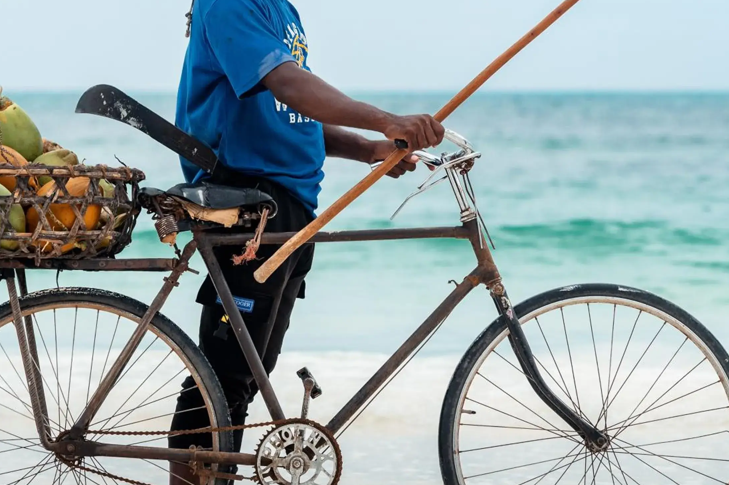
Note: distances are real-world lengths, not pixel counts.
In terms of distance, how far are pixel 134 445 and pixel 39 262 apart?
62 cm

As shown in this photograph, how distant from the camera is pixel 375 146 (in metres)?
6.31

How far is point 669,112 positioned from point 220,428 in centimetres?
7453

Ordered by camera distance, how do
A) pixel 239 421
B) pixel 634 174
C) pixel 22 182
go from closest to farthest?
1. pixel 22 182
2. pixel 239 421
3. pixel 634 174

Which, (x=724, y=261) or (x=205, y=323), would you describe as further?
(x=724, y=261)

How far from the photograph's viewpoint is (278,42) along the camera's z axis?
5.23 metres

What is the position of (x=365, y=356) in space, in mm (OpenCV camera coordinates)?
(6, 694, 13084)

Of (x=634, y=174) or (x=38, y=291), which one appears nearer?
(x=38, y=291)

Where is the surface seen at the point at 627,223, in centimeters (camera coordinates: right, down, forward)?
(353, -26, 2895)

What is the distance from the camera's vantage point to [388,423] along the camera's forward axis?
9944mm

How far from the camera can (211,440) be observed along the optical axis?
19.1ft

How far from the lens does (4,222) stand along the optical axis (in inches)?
197

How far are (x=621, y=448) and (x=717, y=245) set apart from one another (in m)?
20.0

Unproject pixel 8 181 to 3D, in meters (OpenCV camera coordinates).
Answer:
(-0.86, -0.15, 5.16)

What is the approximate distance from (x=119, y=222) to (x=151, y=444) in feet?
15.1

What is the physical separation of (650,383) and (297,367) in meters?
2.24

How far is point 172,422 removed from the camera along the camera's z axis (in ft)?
19.7

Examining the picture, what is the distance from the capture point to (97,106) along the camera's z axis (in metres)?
5.25

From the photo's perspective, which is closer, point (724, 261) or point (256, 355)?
point (256, 355)

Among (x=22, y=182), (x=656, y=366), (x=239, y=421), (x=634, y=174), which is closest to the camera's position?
(x=22, y=182)

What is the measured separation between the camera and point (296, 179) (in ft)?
19.0

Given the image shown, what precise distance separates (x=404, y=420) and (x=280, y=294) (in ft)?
14.0

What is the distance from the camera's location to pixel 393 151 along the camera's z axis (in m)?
5.23
